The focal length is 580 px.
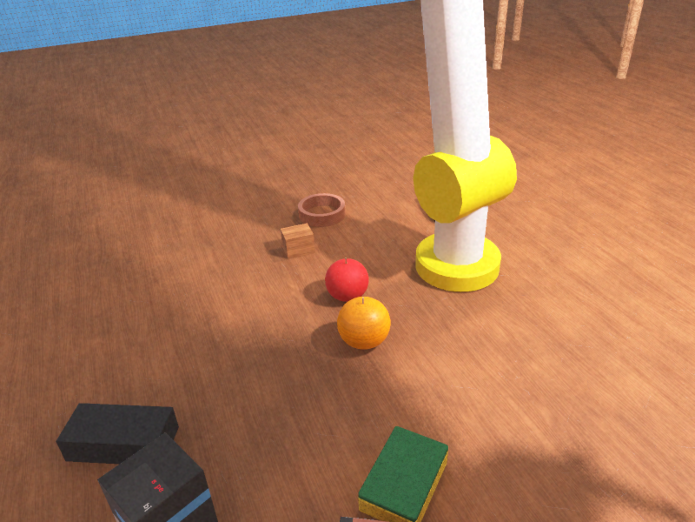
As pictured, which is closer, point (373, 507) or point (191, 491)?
point (191, 491)

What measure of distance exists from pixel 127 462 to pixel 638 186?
109.9 centimetres

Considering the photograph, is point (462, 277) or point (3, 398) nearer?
point (3, 398)

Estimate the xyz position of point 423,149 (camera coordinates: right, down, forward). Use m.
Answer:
(0.184, -0.270, 1.402)

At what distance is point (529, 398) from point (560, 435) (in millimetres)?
64

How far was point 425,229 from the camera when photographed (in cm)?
109.8

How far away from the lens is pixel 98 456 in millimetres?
681

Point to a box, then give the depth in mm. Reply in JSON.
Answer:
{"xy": [113, 431], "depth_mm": 679}

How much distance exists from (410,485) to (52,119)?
5.049 ft

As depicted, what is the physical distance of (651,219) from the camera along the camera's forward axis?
1.096m

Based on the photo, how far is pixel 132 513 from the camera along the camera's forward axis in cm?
50.8

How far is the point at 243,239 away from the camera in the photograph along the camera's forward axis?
1.092 meters

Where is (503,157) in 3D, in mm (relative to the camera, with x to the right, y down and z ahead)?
(233, -154, 866)

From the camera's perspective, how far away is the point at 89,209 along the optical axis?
121.5 centimetres

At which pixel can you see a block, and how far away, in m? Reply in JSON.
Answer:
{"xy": [297, 240], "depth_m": 1.019}

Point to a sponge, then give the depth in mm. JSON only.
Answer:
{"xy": [403, 478], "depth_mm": 623}

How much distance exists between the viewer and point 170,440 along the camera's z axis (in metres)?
0.572

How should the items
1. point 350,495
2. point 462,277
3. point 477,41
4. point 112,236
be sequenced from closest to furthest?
point 350,495 < point 477,41 < point 462,277 < point 112,236

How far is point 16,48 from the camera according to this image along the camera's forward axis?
7.725 ft

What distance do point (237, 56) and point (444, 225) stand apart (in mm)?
1542
